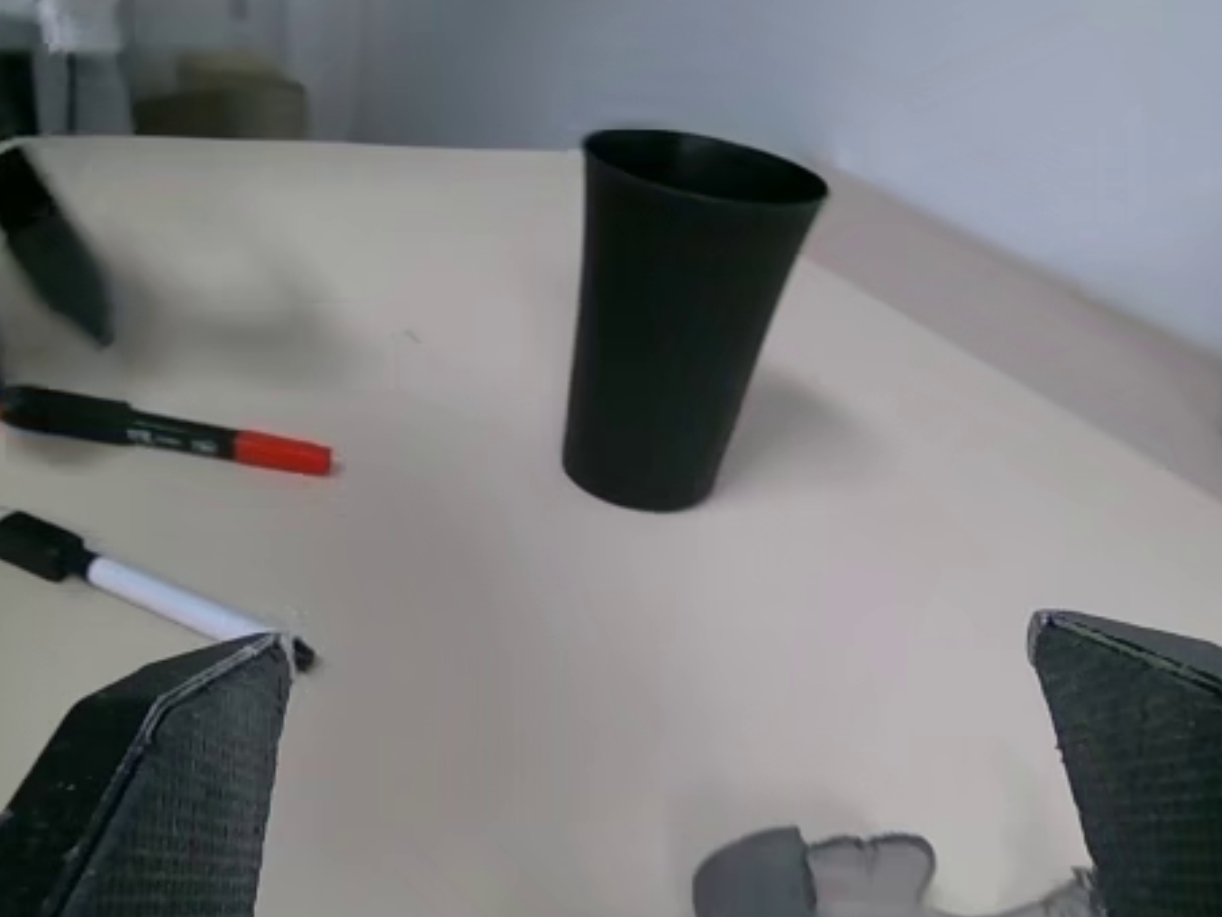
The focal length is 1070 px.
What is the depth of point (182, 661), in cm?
8.7
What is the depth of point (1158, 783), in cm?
8.2
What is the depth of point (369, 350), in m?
0.455
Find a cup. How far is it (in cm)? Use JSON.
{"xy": [682, 320], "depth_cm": 34.0}
